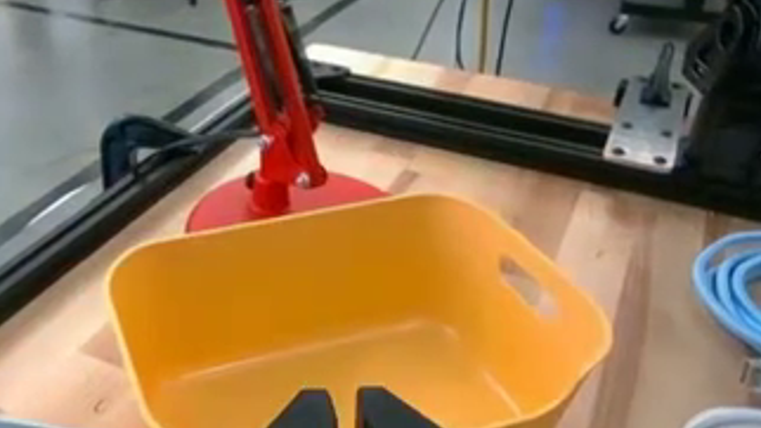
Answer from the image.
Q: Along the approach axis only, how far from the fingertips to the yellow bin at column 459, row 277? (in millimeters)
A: Roughly 311 millimeters ahead of the tips.
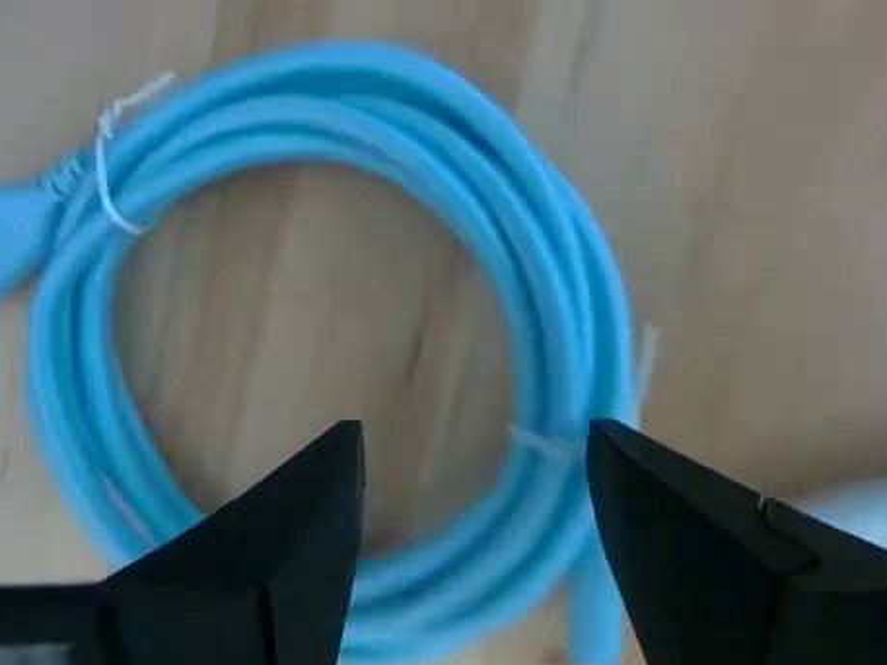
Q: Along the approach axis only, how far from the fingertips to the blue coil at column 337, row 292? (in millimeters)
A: Roughly 46 millimeters ahead of the tips.
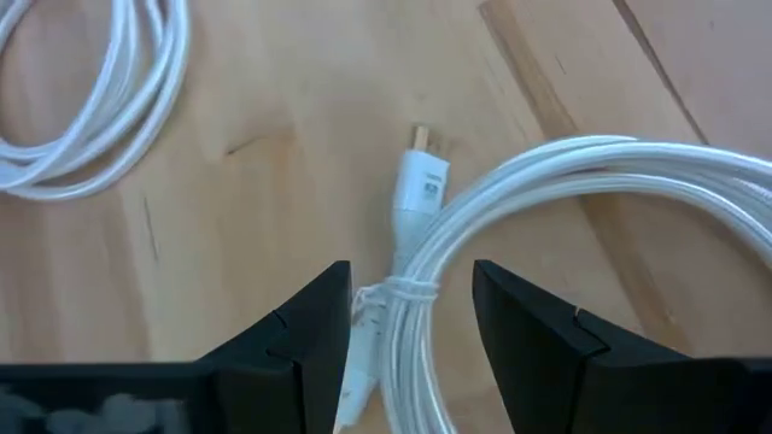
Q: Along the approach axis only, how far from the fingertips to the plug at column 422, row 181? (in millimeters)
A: Roughly 45 millimeters ahead of the tips.
